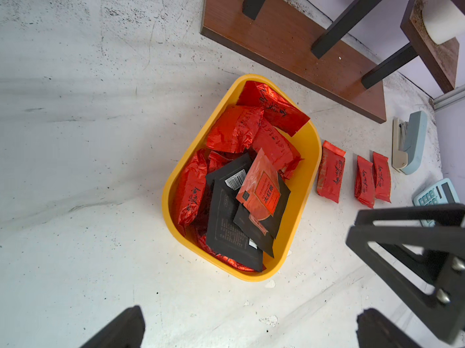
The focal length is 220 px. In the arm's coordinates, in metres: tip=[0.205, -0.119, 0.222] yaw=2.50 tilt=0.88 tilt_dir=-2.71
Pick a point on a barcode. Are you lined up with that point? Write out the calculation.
Barcode: pixel (235, 181)
Going straight down, the gripper lands at: (166, 283)
Offset right in the image ≈ 0.060 m
Offset up in the image ≈ 0.112 m
Image right, in the arm's axes = (cos(yaw), sin(yaw)) = (cos(2.50), sin(2.50)) = (-0.801, 0.598)
Image up, in the arm's axes = (-sin(yaw), cos(yaw)) = (-0.598, -0.801)
Move = offset right · image right + offset up · image up = 0.060 · (-0.801, 0.598) + 0.112 · (-0.598, -0.801) = (-0.115, -0.054) m
Target = tip + move = (0.205, -0.119) + (-0.115, -0.054) = (0.090, -0.173) m
Length of the move = √((-0.115)² + (-0.054)²) = 0.127 m
Lined up (within 0.02 m)? 0.127 ≥ 0.02, so no
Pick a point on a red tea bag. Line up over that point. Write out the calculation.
Red tea bag: pixel (332, 161)
Going straight down, the gripper lands at: (166, 283)
Offset right in the image ≈ 0.281 m
Offset up in the image ≈ 0.199 m
Image right, in the arm's axes = (cos(yaw), sin(yaw)) = (cos(2.50), sin(2.50)) = (-0.801, 0.598)
Image up, in the arm's axes = (-sin(yaw), cos(yaw)) = (-0.598, -0.801)
Move = offset right · image right + offset up · image up = 0.281 · (-0.801, 0.598) + 0.199 · (-0.598, -0.801) = (-0.344, 0.009) m
Target = tip + move = (0.205, -0.119) + (-0.344, 0.009) = (-0.139, -0.110) m
Length of the move = √((-0.344)² + 0.009²) = 0.344 m
Lined up before moving (within 0.02 m)? 0.344 ≥ 0.02, so no
